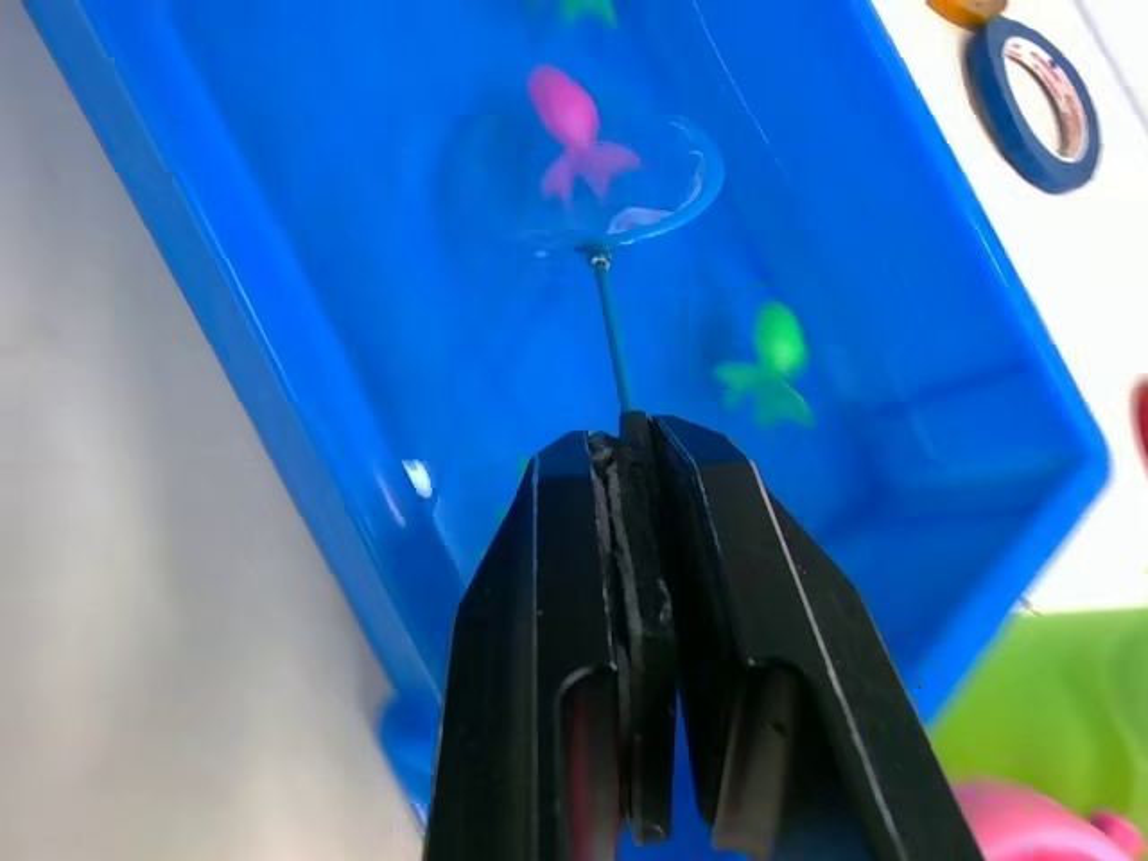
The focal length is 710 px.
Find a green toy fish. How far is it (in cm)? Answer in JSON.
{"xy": [779, 341], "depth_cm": 23.1}
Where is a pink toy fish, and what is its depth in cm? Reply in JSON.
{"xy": [564, 106], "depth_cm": 20.2}
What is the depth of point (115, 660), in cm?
13.4
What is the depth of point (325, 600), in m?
0.154
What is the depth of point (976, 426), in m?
0.222
